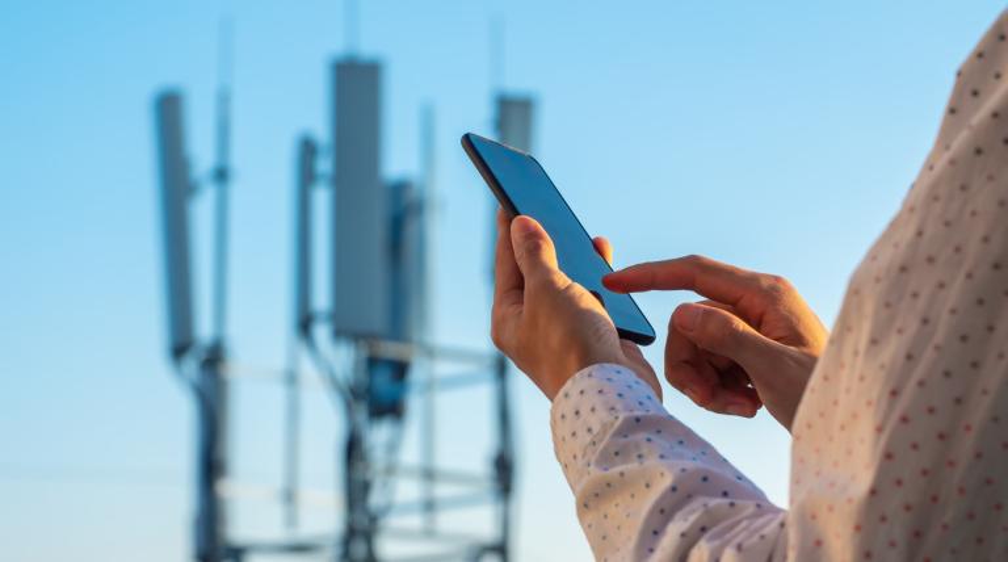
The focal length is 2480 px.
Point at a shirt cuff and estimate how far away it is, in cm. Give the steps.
Position in the image: (595, 411)
Edge pixels: (555, 452), (634, 373)
Span in the image = sqrt((634 - 555)^2 + (452 - 373)^2) = 112 px
Actual span: about 7.5 cm
Distance from the camera = focal length * actual span / span in the image = 2480 * 7.5 / 112 = 166.1 cm
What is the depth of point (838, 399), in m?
1.49
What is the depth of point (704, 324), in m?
1.99
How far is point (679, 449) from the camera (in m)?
1.62
